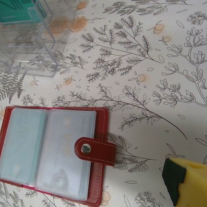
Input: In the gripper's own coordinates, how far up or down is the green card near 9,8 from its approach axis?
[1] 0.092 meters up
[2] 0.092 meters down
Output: 1
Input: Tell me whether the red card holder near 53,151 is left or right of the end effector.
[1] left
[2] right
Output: 1
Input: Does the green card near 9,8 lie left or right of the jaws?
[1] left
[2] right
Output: 1
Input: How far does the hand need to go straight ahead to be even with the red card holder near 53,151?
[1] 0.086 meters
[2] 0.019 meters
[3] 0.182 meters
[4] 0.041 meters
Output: 1
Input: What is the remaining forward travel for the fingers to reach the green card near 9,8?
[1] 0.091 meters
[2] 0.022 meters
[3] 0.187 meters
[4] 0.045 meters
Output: 3
